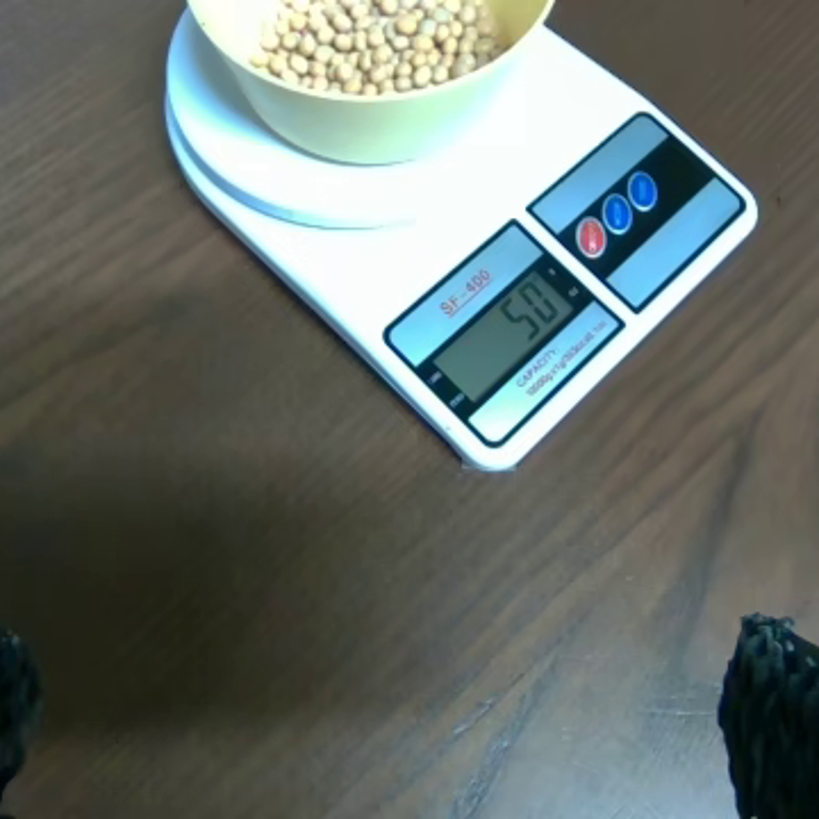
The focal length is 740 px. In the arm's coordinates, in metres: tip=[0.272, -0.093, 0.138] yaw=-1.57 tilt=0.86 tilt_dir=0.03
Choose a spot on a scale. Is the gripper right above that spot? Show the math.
Scale: pixel (585, 251)
Going straight down, the gripper lands at: (394, 702)
Gap right in the image ~ 0.067 m
Gap up in the image ~ 0.149 m
Image right, in the arm's axes = (cos(yaw), sin(yaw)) = (cos(-1.57), sin(-1.57)) = (0.001, -1.000)
Image up, in the arm's axes = (-sin(yaw), cos(yaw)) = (1.000, 0.001)
Move = gap right * image right + gap up * image up = 0.067 * (0.001, -1.000) + 0.149 * (1.000, 0.001) = (0.149, -0.067) m
New position = tip + move = (0.272, -0.093) + (0.149, -0.067) = (0.421, -0.160) m
Length of the move = sqrt(0.149**2 + (-0.067)**2) = 0.163 m
Lined up (within 0.02 m)? 0.163 >= 0.02, so no
